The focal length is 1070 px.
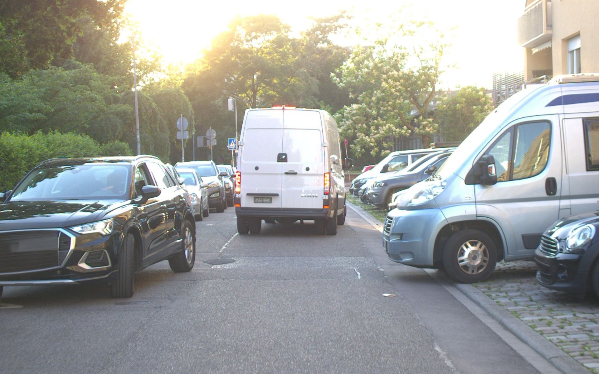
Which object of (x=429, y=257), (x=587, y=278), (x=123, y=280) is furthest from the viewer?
(x=429, y=257)

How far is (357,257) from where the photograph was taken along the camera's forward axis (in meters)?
16.6

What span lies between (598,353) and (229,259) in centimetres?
875

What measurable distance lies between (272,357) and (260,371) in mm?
574

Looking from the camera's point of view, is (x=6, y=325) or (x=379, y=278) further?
(x=379, y=278)

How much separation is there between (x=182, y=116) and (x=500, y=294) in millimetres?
46508

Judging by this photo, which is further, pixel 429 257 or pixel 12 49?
pixel 12 49

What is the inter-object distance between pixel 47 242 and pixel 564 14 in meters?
28.6

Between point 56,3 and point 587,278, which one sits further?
point 56,3

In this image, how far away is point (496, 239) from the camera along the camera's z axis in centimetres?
1300

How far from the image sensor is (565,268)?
35.1 feet

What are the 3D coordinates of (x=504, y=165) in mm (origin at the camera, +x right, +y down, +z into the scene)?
(2446, -202, 12631)

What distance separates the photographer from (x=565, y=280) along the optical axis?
34.8 ft

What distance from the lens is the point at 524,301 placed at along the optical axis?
11.2 m

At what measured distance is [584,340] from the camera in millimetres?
8758

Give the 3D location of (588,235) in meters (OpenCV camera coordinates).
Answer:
(2.88, 0.51, 10.57)

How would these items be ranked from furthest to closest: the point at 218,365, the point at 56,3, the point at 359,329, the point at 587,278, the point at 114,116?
the point at 114,116 → the point at 56,3 → the point at 587,278 → the point at 359,329 → the point at 218,365

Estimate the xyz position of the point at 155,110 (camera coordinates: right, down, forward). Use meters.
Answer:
(-7.35, -3.75, 55.44)

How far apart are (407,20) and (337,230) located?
55661mm

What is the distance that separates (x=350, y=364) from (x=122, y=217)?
4.51 meters

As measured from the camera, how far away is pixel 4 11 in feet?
71.6

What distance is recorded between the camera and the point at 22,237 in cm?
1109

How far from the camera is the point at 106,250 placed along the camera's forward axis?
1122cm
